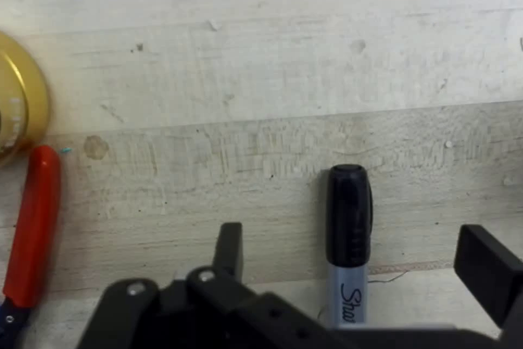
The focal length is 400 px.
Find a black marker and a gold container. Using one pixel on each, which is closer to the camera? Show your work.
Black marker: pixel (348, 234), depth ≈ 19.7 cm
Gold container: pixel (32, 97), depth ≈ 17.5 cm
Comparison: 17.5 < 19.7
Closer to the camera: gold container
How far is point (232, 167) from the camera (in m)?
0.206
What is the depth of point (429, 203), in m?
0.217
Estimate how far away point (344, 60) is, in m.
0.191
